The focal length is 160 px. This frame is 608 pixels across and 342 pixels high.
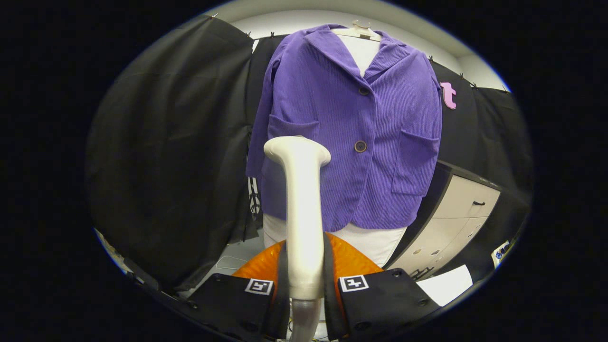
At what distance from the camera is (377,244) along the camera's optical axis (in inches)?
12.71

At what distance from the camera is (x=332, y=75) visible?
0.781 ft

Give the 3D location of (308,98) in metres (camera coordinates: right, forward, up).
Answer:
(0.002, 0.265, 0.175)

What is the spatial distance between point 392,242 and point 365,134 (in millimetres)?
308

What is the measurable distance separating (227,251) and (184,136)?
1056 mm

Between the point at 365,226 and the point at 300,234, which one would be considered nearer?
the point at 300,234

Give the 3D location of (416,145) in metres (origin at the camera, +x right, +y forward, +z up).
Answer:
(0.215, 0.248, 0.071)

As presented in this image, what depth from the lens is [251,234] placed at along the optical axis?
1.29 metres

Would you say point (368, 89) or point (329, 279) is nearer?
point (329, 279)

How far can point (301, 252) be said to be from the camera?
10.0cm

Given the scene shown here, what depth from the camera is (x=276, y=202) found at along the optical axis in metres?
0.32

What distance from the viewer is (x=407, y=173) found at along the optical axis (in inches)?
10.24

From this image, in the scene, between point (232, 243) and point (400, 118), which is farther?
point (232, 243)

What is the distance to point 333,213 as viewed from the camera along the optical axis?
29.4cm

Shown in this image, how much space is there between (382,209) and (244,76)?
1.17 meters

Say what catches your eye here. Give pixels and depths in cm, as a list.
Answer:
- garment steamer [300,209]: 12.4 cm
- purple jacket [351,128]: 26.3 cm

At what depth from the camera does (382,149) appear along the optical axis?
0.26m

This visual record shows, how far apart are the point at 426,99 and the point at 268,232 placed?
52.8 centimetres
